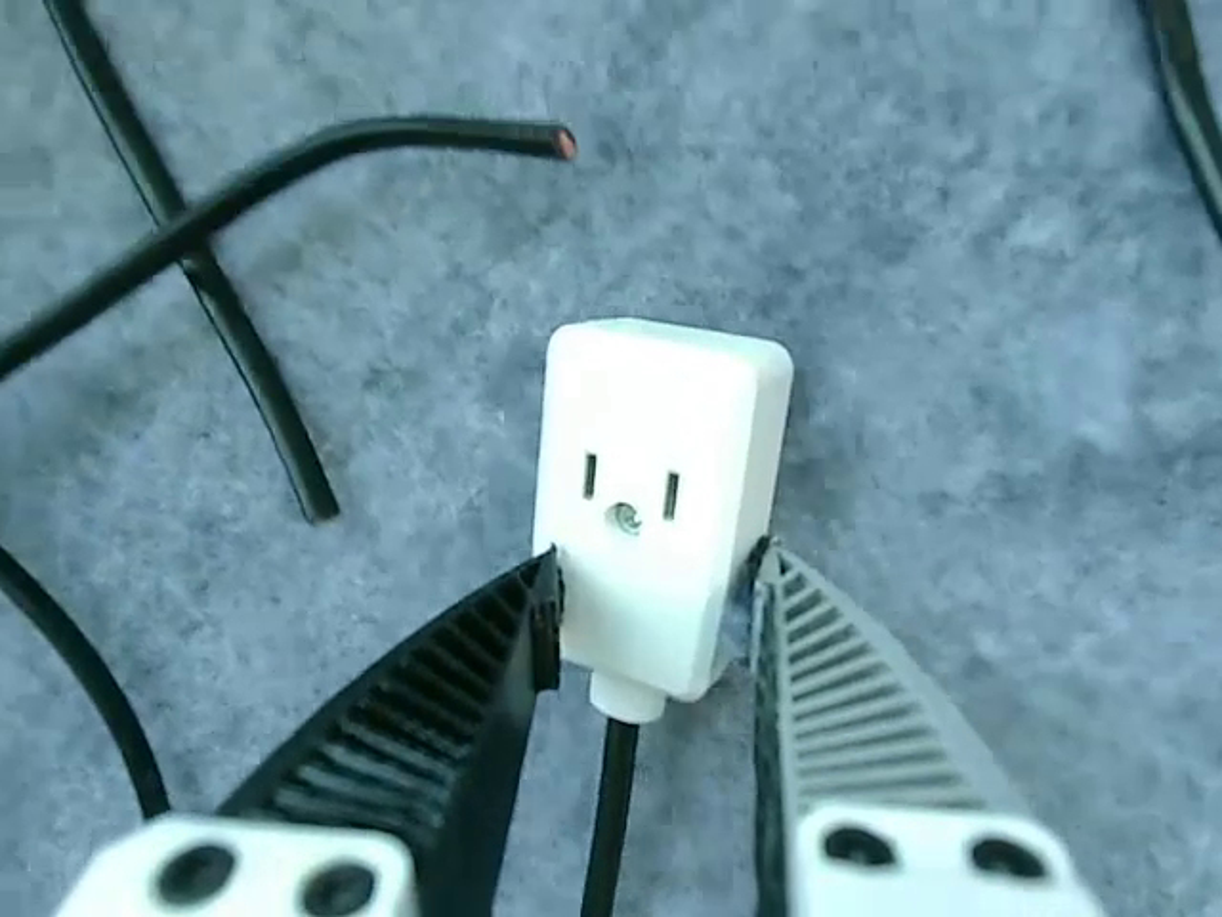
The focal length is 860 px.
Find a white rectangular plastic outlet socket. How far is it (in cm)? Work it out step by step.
Location: (659, 449)
Edge pixels: (538, 490), (766, 527)
Apparent size = sqrt((766 - 538)^2 + (527 - 490)^2) = 231 px
True size ≈ 3.5 cm
Distance from the camera = focal length * true size / apparent size = 860 * 3.5 / 231 = 13.0 cm
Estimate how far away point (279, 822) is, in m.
0.08
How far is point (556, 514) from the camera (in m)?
0.13
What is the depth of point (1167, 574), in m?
0.13
